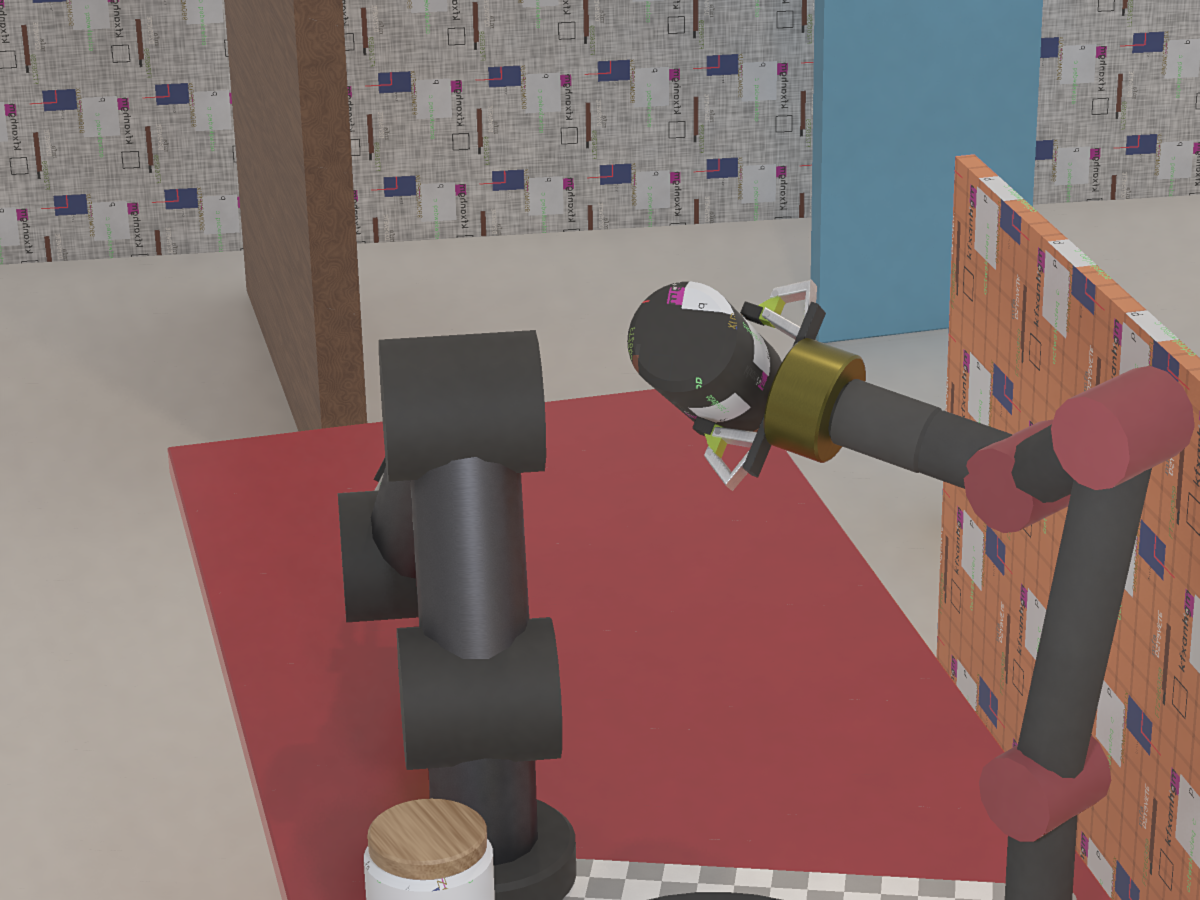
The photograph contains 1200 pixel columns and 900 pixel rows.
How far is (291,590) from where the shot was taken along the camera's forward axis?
2.450 metres

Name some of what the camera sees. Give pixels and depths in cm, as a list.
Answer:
- jar (429, 853): 184.7 cm

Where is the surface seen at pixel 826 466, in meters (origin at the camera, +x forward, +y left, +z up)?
(4.059, -0.322, -0.023)

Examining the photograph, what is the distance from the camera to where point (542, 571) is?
97.36 inches

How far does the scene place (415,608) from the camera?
2.127m

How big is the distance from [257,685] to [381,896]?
476 mm

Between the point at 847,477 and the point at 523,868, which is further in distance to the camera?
the point at 847,477

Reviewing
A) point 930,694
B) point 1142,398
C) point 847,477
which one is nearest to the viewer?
point 1142,398

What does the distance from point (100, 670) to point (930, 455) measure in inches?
74.75

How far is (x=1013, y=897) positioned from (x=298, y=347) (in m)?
2.323

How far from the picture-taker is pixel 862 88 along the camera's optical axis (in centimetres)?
428.7

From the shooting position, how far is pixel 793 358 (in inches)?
75.60

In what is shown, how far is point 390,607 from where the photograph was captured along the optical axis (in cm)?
212.1

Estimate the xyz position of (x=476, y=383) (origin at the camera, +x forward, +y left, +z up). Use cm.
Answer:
(191.3, 8.3, 4.5)

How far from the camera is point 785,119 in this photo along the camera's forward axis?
15.975ft

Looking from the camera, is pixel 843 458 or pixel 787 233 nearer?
pixel 843 458

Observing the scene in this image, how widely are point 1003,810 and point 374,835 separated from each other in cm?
40.9

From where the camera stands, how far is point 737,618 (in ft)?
7.844
